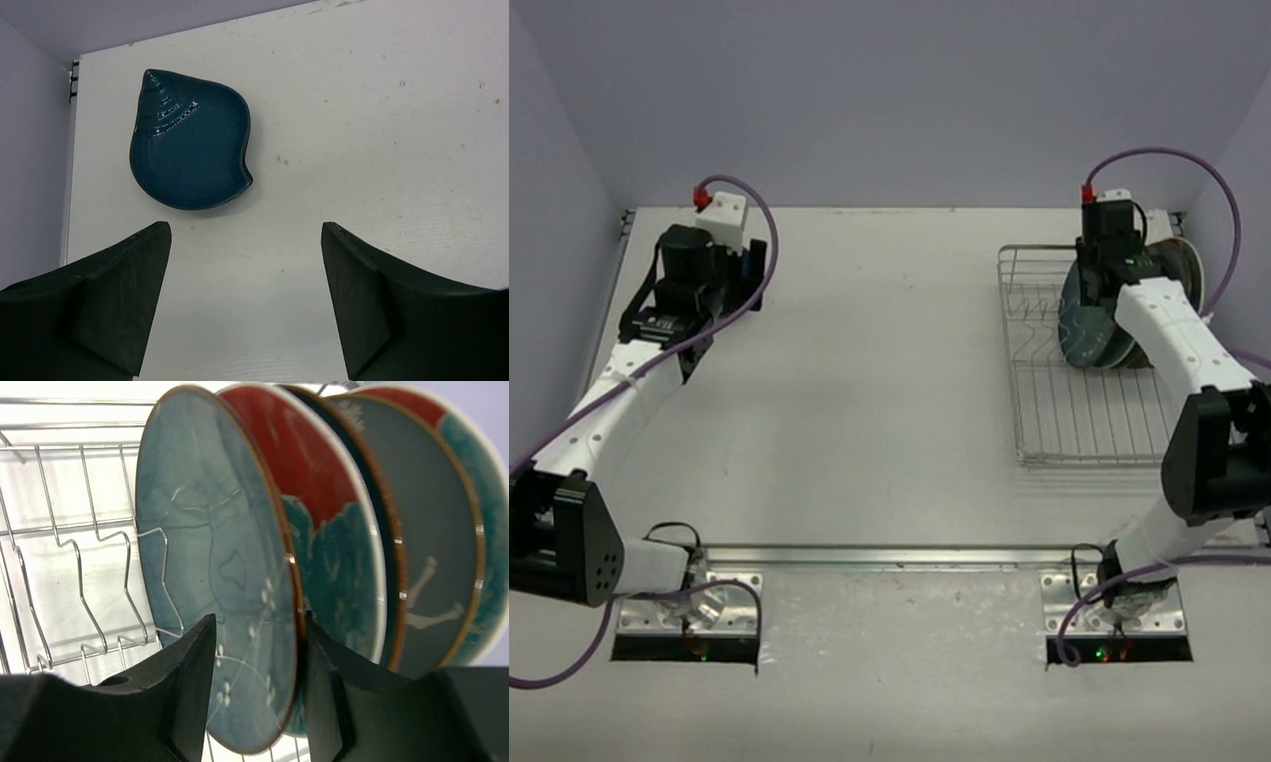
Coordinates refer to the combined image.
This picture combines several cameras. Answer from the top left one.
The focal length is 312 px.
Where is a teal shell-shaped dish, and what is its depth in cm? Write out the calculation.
Position in the image: (191, 152)
Edge pixels: (183, 209), (206, 80)
Apparent span = √((206 − 183)² + (209 − 80)²) = 131 px
Real span ≈ 16.3 cm
Distance from the camera = focal length × real span ÷ apparent span = 312 × 16.3 ÷ 131 = 38.8 cm
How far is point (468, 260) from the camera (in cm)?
32.3
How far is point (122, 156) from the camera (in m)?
0.43
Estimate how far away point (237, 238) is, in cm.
37.4
